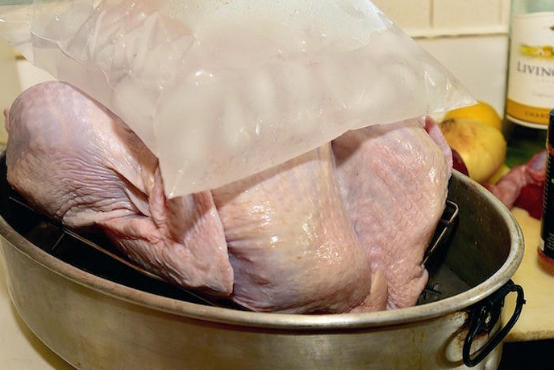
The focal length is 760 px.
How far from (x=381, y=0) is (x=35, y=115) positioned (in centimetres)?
67

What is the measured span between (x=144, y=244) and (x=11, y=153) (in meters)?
0.16

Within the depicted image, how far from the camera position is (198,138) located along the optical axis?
1.76 feet

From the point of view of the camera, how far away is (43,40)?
0.67m

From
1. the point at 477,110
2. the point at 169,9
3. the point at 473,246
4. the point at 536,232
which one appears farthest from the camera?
the point at 477,110

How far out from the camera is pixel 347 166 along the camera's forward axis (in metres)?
0.67

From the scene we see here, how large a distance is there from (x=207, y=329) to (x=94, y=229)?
210 mm

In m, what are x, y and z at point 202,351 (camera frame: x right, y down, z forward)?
(-0.05, 0.12, 0.55)

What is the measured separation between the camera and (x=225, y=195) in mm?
580

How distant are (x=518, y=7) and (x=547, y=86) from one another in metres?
0.13

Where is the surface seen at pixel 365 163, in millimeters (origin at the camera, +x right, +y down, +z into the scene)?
(77, -19, 661)

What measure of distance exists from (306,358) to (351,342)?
3 centimetres

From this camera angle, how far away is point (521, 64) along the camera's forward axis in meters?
1.07

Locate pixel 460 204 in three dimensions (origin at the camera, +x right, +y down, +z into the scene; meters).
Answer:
(0.18, 0.02, 0.74)

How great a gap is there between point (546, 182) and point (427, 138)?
19cm

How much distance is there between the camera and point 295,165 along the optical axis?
596mm

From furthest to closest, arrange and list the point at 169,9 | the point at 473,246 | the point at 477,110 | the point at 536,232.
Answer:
the point at 477,110 > the point at 536,232 > the point at 473,246 > the point at 169,9

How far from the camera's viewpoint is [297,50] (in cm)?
58

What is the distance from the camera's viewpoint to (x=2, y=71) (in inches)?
44.0

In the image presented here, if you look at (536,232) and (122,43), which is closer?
(122,43)

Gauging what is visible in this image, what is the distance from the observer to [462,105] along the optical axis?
0.65 metres

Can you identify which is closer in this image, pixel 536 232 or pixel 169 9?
pixel 169 9

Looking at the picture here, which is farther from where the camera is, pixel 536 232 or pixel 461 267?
pixel 536 232
